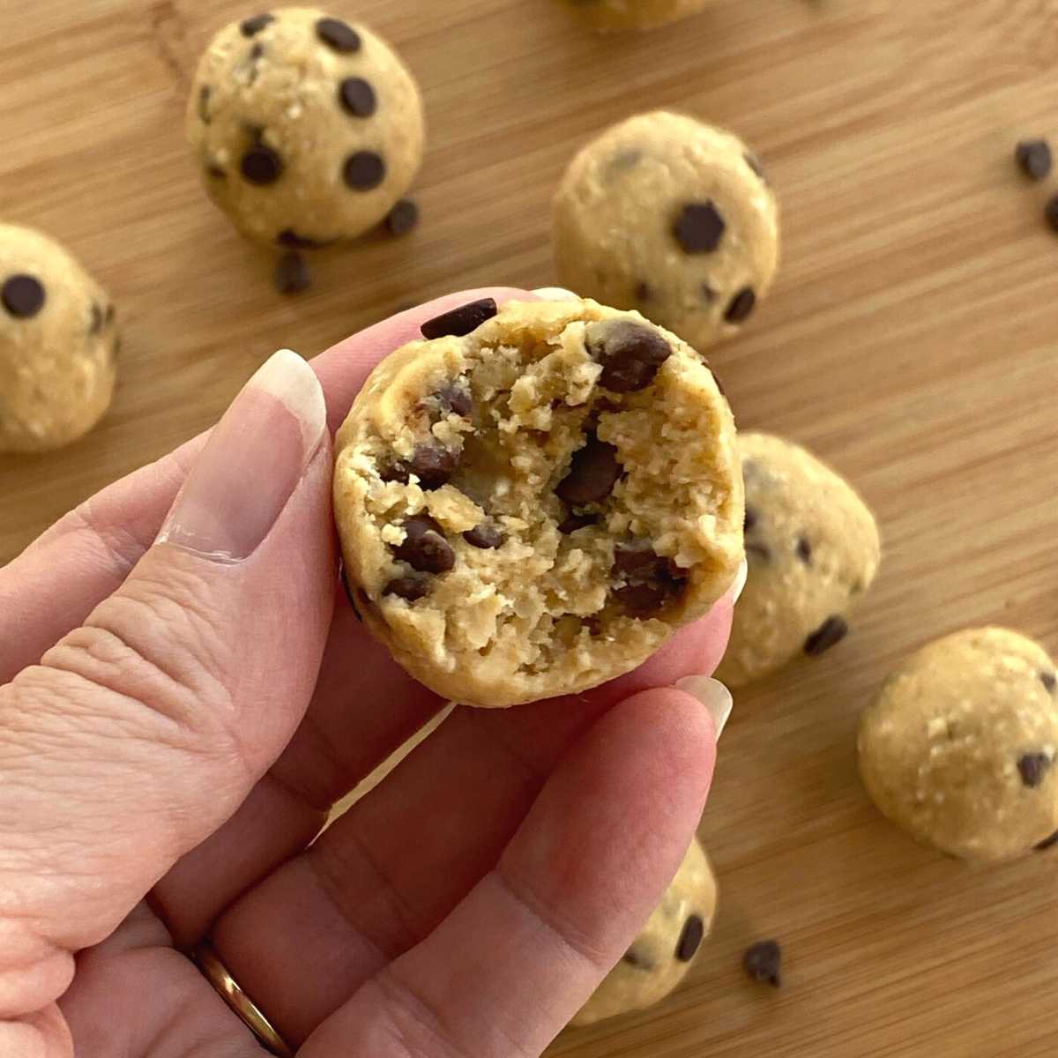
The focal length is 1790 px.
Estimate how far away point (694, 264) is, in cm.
22.6
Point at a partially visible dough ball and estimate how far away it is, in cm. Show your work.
Position in the image: (797, 557)
Opposite edges: (778, 667), (809, 451)
Apparent size = sqrt((809 - 778)^2 + (667 - 451)^2) = 218 px
Physical size: about 2.8 cm
Distance = focal length * physical size / apparent size = 1790 * 2.8 / 218 = 23.0 cm
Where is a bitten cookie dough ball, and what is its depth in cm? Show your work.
Position in the image: (538, 498)
Opposite edges: (363, 615), (712, 377)
Apparent size = sqrt((712 - 363)^2 + (615 - 377)^2) = 422 px
Physical size: about 3.9 cm
Distance = focal length * physical size / apparent size = 1790 * 3.9 / 422 = 16.5 cm
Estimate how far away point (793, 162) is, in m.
0.25
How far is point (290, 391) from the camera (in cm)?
16.7
